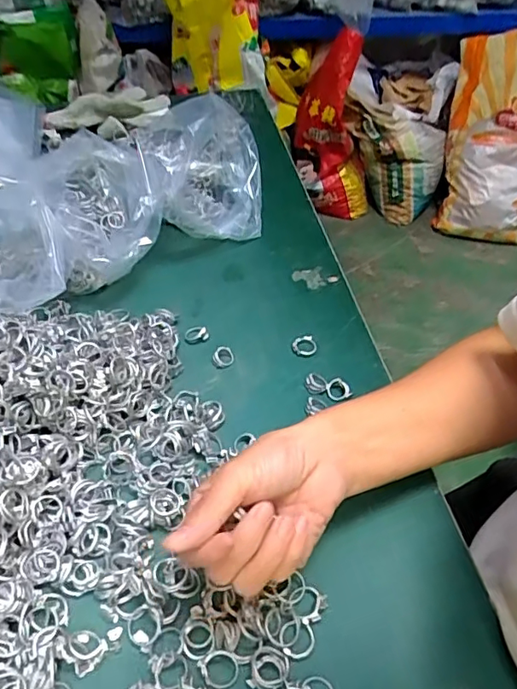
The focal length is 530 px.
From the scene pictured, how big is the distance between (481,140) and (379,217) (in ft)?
1.332

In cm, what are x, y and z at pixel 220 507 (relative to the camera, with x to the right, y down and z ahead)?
(-2.0, 8.4, 27.6)

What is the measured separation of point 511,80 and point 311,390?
160.6 cm

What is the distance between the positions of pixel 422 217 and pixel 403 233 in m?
0.095

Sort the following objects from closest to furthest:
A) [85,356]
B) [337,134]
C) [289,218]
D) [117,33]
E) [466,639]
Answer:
1. [466,639]
2. [85,356]
3. [289,218]
4. [117,33]
5. [337,134]

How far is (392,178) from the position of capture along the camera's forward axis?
187.2cm

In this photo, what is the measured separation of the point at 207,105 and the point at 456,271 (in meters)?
1.378

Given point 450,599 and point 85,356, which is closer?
point 450,599

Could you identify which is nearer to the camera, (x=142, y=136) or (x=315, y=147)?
(x=142, y=136)

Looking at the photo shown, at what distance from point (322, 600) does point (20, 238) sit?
18.13 inches

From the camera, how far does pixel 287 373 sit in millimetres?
462

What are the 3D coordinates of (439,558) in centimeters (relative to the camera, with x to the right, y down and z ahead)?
(11.9, 14.0, 35.1)

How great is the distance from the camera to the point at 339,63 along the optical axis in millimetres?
1561

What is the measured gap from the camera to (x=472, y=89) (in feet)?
5.720

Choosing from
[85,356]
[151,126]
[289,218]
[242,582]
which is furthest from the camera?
[151,126]

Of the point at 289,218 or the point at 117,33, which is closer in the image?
the point at 289,218

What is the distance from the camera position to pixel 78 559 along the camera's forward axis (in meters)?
0.343

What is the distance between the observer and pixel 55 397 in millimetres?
375

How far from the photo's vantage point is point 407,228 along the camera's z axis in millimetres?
1940

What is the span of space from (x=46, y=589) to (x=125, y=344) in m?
0.185

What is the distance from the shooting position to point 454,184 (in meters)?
1.795

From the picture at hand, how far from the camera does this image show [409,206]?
1.914 metres

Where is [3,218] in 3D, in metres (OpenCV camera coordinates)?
(-0.279, -0.138, 0.586)
